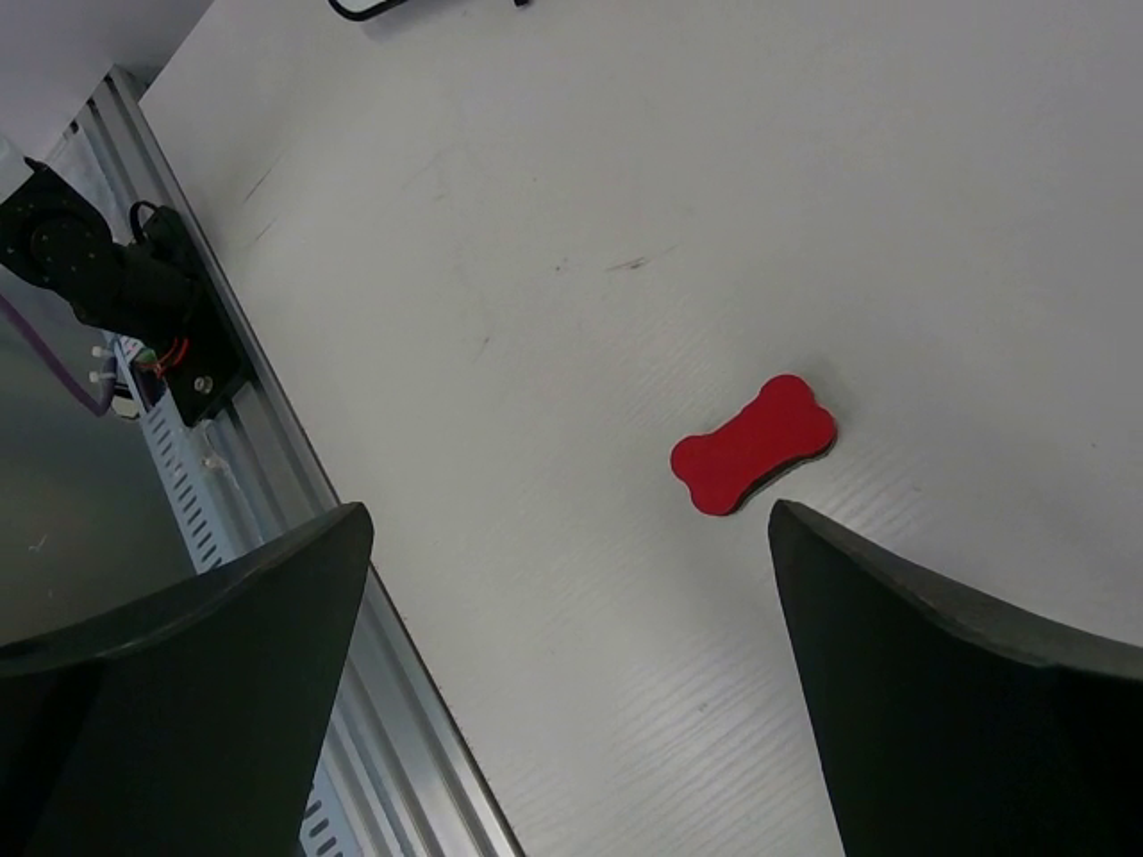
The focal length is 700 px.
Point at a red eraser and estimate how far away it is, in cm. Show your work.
Location: (783, 429)
Opposite edges: (688, 486), (816, 404)
Size in pixels = √((816 - 688)² + (486 - 404)²) = 152 px
Real size ≈ 6.9 cm
Depth = focal length × real size / size in pixels = 700 × 6.9 / 152 = 31.8 cm
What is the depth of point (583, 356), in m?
0.38
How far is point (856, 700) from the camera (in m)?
0.11
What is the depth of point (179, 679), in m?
0.08
